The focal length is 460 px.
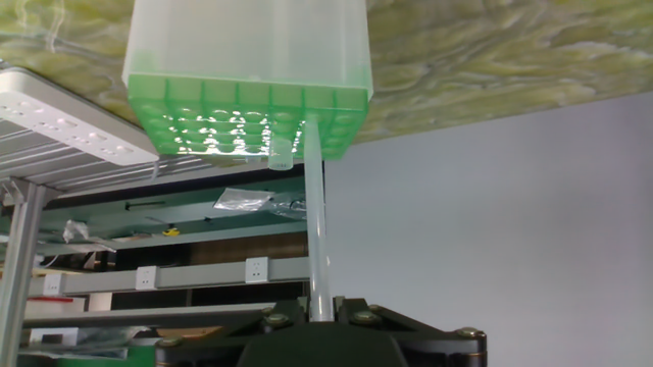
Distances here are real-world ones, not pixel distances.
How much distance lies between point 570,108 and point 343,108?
1.961 ft

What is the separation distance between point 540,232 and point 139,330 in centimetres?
153.2

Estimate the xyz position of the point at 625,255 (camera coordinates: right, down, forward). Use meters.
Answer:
(0.409, 0.105, 0.639)

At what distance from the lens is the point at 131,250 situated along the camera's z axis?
2.372 metres

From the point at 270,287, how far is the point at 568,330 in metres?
1.381

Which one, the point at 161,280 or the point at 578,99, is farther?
the point at 161,280

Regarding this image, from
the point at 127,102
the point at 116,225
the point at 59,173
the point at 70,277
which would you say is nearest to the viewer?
the point at 127,102

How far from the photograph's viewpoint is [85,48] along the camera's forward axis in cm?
41.9

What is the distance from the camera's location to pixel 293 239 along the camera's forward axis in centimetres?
223.1

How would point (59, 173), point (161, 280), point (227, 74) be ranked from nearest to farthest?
point (227, 74)
point (59, 173)
point (161, 280)

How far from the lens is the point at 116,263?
7.867 ft

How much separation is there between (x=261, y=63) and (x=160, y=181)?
43.45 inches

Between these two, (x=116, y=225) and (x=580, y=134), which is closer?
(x=580, y=134)

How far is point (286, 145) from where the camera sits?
26.7cm

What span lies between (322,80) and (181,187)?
1.068 meters

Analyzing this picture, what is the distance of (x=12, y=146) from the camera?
633mm

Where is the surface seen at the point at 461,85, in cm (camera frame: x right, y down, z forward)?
(14.3, -10.2, 50.1)

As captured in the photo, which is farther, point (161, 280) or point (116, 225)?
point (161, 280)

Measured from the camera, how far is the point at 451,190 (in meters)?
0.742

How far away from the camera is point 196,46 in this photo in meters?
0.231

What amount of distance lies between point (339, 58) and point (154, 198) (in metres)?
1.141

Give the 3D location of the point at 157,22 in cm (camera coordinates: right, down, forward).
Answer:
(-8.5, -7.8, 23.0)

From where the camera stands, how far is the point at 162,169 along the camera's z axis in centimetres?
73.6
